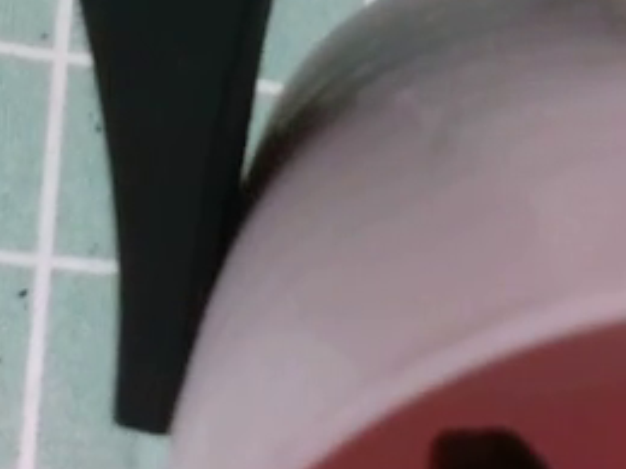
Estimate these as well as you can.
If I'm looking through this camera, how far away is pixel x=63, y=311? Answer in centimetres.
About 31.9 centimetres.
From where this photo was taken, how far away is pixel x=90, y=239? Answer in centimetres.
About 32.4 centimetres.
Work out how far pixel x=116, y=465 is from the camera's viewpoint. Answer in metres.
About 0.319 metres.
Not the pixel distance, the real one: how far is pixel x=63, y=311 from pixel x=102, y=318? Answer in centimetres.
About 0.9 centimetres.
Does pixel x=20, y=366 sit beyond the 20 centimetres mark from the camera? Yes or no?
Yes.
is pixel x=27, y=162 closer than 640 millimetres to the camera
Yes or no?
Yes.
